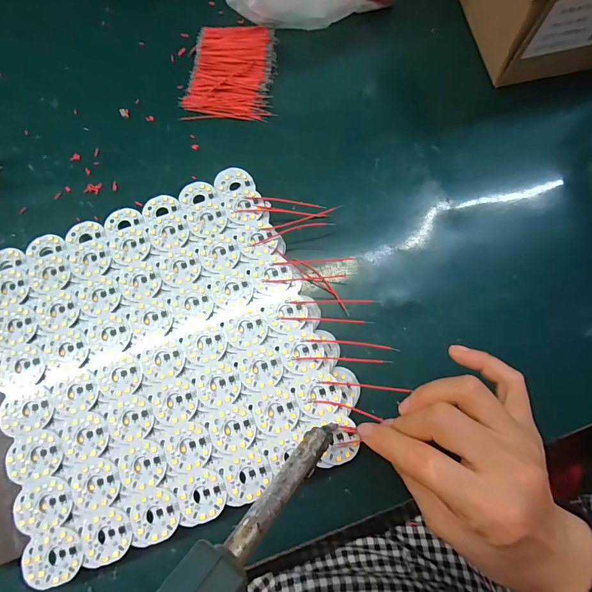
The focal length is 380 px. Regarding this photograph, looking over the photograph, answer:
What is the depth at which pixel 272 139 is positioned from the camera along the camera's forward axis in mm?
338

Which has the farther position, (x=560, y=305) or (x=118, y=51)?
(x=118, y=51)

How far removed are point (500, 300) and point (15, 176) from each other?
414 millimetres

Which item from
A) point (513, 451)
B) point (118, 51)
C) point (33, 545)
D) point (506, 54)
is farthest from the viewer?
point (118, 51)

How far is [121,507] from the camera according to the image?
0.799 feet

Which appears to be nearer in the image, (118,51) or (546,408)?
(546,408)

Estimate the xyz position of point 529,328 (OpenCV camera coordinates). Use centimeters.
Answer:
(17.5, 2.5, 28.8)

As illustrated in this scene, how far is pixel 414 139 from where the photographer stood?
333mm

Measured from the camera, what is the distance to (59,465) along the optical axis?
25.0 cm

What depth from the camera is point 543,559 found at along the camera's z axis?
0.201 meters

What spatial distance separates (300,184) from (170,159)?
0.116 m

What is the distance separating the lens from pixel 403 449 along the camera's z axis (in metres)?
0.215

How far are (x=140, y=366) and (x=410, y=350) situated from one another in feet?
0.641

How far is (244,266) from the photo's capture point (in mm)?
289

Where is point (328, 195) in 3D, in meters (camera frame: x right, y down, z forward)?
(0.028, -0.086, 0.326)

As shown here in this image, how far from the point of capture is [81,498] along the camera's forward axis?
0.244 meters

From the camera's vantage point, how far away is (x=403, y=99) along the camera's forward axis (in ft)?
1.118

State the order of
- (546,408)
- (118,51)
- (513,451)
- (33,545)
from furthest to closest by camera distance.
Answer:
(118,51)
(546,408)
(33,545)
(513,451)

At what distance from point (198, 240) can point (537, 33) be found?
30.6cm

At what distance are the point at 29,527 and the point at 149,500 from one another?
75 mm

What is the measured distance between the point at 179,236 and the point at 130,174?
0.280ft

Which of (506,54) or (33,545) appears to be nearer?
(33,545)

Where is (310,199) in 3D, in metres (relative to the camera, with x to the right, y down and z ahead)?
(0.012, -0.082, 0.326)
